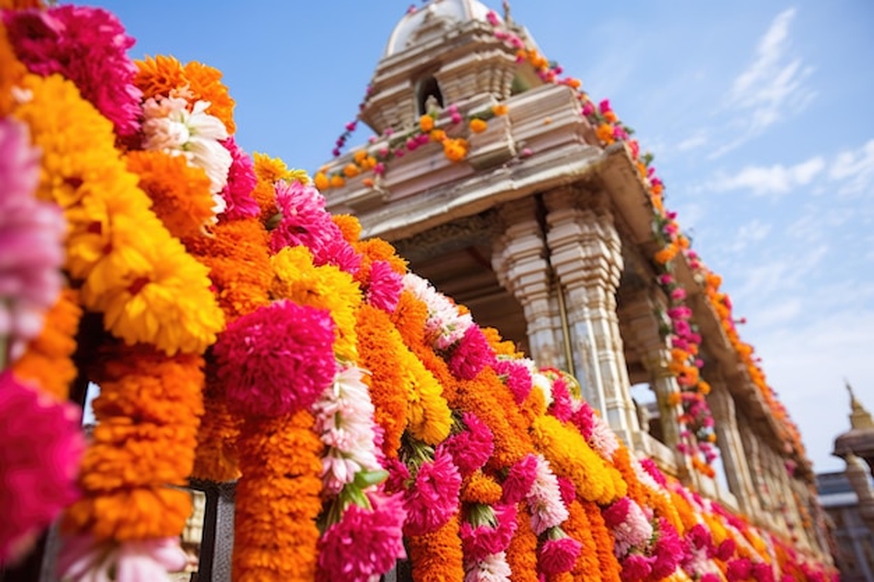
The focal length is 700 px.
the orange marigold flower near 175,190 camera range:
52.0 centimeters
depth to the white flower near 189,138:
58.5 centimeters
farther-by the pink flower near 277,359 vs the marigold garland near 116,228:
7.0 centimeters
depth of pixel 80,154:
46.1 centimeters
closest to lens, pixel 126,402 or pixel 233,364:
pixel 126,402
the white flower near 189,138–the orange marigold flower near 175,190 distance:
8.4 centimeters
